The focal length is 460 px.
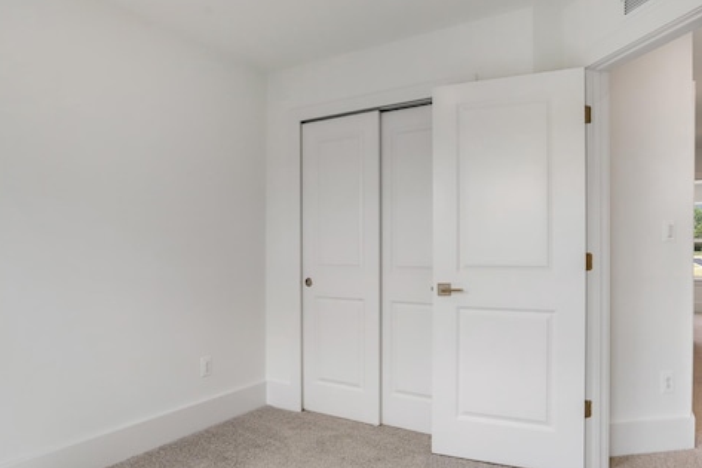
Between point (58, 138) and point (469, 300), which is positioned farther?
point (469, 300)

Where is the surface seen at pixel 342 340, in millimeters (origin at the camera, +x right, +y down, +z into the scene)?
(-71, 758, 3240)

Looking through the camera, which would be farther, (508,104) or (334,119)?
(334,119)

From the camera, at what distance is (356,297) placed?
10.5ft

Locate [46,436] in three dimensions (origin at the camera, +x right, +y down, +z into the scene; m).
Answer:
(-1.47, 0.97, 2.09)

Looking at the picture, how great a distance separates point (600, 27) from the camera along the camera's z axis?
245 centimetres

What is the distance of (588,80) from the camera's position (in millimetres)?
2518

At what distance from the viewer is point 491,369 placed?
2548 mm

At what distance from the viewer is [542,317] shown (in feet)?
8.14

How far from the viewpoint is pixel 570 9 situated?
2639 millimetres

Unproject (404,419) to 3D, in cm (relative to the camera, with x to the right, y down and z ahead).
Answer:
(34, 121, 300)

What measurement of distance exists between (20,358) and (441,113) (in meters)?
2.48

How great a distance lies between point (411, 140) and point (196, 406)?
7.23 ft

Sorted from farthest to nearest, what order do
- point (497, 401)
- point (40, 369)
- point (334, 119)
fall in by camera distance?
point (334, 119), point (497, 401), point (40, 369)

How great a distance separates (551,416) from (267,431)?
1.66 metres

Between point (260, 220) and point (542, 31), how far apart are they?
215 centimetres

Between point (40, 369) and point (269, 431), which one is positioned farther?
point (269, 431)

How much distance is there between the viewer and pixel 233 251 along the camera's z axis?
10.5 feet

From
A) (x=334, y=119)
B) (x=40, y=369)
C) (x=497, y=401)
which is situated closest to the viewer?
(x=40, y=369)

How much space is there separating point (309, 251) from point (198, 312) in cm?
91

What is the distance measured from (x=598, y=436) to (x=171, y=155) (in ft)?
9.29

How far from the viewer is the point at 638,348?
2741 mm

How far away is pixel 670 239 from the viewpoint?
279 cm
